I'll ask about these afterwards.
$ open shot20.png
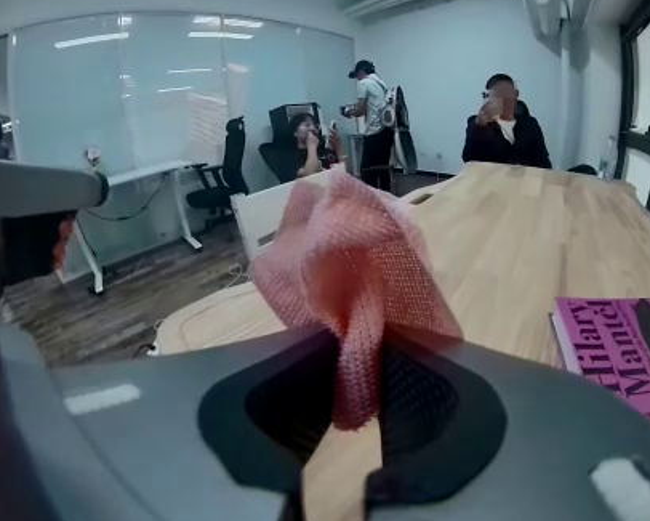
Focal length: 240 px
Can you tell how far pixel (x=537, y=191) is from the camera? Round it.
0.6 metres
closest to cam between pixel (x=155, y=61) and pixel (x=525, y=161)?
Pixel (x=525, y=161)
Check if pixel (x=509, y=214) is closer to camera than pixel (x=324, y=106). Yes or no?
Yes
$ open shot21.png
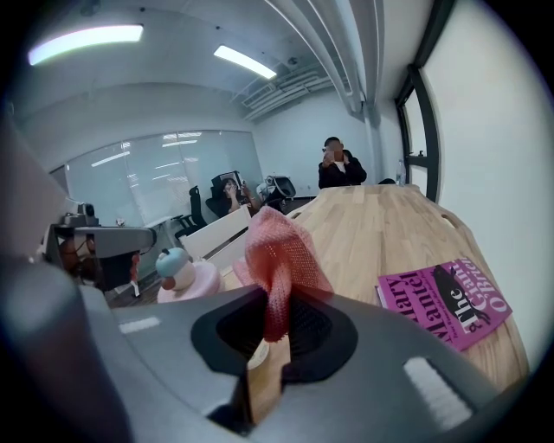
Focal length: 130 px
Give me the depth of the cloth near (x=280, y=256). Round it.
0.1 metres
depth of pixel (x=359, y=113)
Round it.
2.1 metres
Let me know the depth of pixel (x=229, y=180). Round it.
1.4 metres
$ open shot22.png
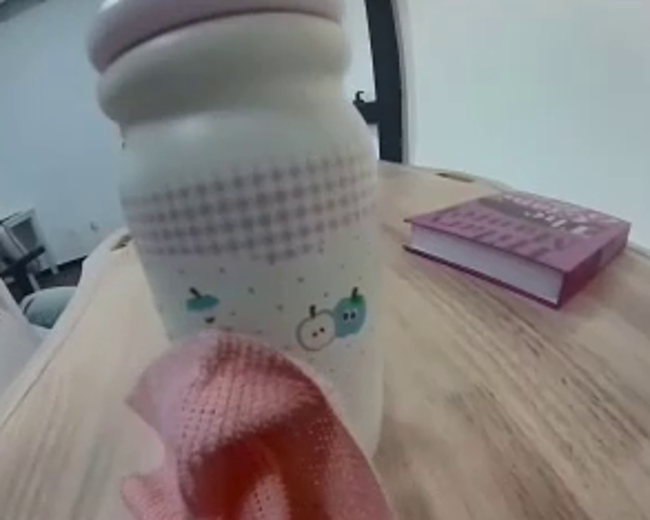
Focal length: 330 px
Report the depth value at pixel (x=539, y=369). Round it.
0.2 metres
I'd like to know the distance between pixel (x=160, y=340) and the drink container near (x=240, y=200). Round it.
0.2 metres
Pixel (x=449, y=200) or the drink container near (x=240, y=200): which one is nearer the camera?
The drink container near (x=240, y=200)
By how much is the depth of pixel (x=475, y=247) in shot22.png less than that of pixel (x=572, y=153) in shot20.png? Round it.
1.3 metres
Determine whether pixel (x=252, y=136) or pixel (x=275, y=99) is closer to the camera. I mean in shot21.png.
Pixel (x=275, y=99)
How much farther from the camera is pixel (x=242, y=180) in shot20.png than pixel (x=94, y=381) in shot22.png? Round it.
2.3 metres
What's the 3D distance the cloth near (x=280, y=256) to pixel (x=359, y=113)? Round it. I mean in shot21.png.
3.5 metres
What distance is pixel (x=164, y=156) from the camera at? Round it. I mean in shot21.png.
1.9 metres
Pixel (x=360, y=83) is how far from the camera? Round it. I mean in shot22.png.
1.9 metres
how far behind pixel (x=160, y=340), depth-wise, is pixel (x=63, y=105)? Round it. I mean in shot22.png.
2.3 metres
